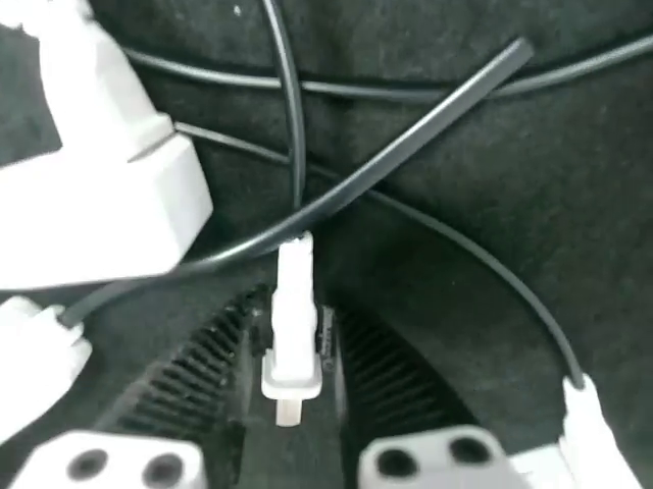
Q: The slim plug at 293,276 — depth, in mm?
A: Around 110 mm
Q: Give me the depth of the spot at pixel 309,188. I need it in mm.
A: Around 111 mm
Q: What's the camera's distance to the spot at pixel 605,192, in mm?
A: Around 109 mm
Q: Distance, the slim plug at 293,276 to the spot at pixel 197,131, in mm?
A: Around 40 mm
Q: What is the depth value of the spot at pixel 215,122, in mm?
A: Around 104 mm
